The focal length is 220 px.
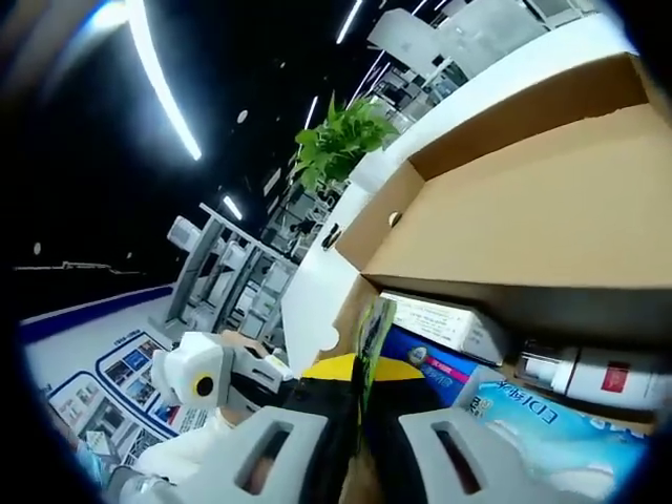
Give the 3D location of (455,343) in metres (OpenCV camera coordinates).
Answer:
(0.058, 0.051, 0.111)

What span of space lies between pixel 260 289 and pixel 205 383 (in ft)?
7.405

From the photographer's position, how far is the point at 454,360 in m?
0.115

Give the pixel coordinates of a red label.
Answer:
[615, 378]

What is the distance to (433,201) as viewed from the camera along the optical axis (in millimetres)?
206

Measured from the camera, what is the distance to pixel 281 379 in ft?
0.595

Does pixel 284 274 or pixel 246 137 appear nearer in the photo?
pixel 284 274

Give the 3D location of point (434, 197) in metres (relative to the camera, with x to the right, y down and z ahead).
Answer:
(0.080, -0.059, 0.209)

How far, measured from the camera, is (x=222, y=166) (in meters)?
2.875

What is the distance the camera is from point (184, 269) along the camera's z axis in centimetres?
179.4

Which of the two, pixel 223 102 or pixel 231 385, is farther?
pixel 223 102

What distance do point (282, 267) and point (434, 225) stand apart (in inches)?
91.36

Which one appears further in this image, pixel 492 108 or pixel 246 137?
pixel 246 137

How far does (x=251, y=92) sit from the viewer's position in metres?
2.238

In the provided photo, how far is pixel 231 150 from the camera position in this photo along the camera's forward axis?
285.3 centimetres

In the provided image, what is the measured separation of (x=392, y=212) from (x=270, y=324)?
7.530 feet

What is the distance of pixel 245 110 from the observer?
7.989 feet

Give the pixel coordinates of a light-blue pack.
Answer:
(546,415)

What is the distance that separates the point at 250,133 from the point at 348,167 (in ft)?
11.366

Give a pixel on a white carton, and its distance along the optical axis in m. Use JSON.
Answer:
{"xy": [441, 320], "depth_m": 0.131}
